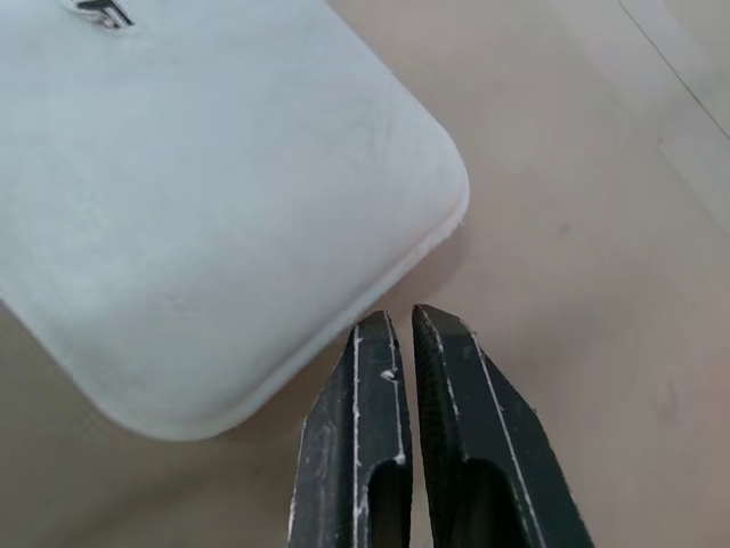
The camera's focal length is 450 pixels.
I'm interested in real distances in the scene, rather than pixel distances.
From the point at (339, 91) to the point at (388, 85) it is 14 millimeters.
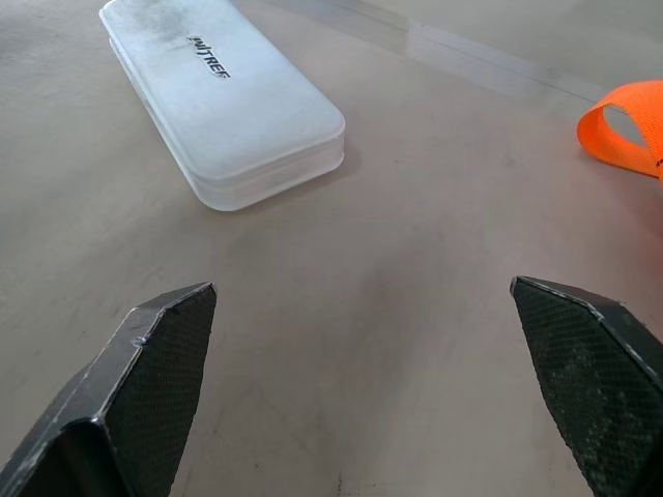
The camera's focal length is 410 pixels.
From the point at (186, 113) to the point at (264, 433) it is 122 millimeters.
